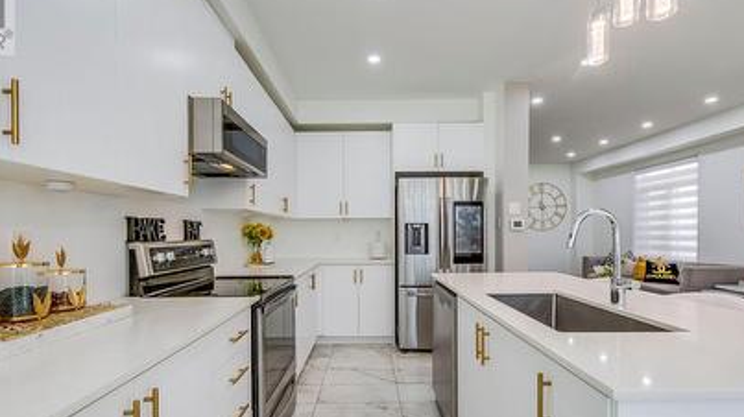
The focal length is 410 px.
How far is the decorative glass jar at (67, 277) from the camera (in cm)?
135.5
